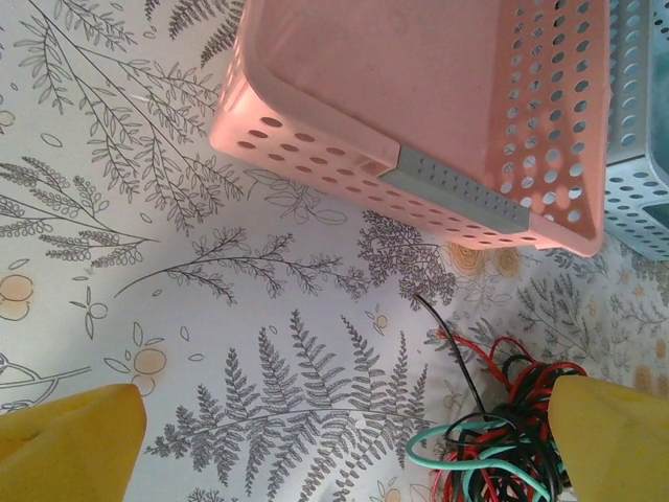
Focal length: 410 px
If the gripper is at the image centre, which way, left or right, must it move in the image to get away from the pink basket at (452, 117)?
Left.
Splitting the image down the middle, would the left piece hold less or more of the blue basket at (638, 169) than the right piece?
Less.
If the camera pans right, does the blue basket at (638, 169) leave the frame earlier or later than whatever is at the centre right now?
Later.
